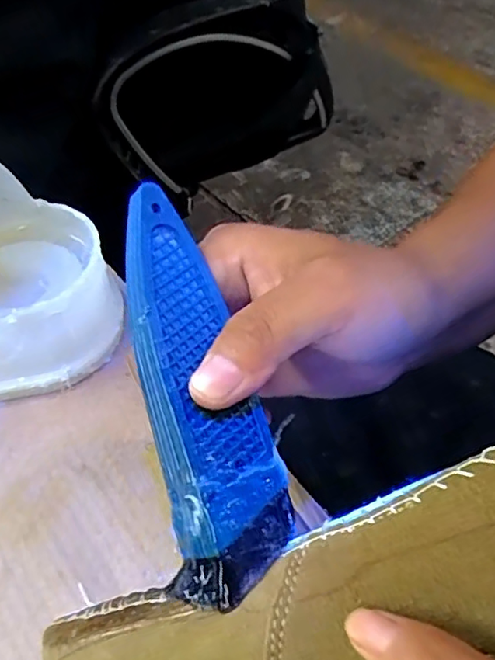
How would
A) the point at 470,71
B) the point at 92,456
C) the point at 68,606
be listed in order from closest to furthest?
1. the point at 68,606
2. the point at 92,456
3. the point at 470,71

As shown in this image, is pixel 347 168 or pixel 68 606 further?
pixel 347 168

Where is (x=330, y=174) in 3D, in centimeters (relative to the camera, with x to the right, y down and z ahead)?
(21.7, -40.9, 166.5)

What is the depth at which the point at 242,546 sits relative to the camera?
0.546 ft

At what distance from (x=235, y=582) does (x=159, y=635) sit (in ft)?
0.092

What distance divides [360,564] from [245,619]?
36mm

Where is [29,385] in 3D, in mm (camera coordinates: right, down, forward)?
(-115, 29, 297)

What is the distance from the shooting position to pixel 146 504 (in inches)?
10.63

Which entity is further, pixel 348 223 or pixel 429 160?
pixel 429 160

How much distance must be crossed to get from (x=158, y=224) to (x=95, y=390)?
142 millimetres

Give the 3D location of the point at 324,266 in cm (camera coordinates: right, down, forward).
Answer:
(2.4, -1.9, 19.4)

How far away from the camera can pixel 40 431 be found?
0.956ft

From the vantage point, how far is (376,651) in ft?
0.435

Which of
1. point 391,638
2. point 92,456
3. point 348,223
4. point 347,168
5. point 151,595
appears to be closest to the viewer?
point 391,638

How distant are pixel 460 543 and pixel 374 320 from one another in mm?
76

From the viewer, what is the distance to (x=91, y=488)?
0.274 m

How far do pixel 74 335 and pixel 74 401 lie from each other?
0.037 m

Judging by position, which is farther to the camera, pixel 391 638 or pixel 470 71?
pixel 470 71

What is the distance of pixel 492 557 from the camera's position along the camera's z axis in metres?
0.142

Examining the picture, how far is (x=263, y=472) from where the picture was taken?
0.596 feet

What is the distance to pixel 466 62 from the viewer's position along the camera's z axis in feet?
6.764

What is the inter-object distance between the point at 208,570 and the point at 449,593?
0.067 meters

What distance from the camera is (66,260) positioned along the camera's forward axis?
317mm
